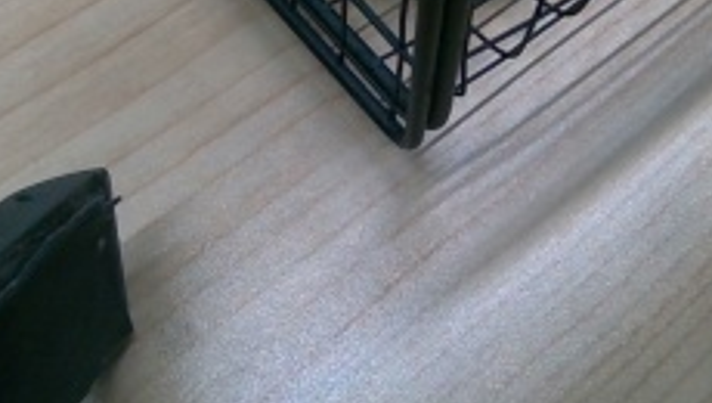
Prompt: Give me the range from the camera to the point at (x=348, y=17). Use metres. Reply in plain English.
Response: It's roughly 0.121 m from the lens.

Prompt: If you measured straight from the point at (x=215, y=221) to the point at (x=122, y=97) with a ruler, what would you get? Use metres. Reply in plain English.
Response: 0.029 m

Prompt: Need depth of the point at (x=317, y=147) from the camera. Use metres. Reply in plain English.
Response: Roughly 0.111 m from the viewpoint.

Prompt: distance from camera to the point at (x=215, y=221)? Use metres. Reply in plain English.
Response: Maybe 0.107 m.

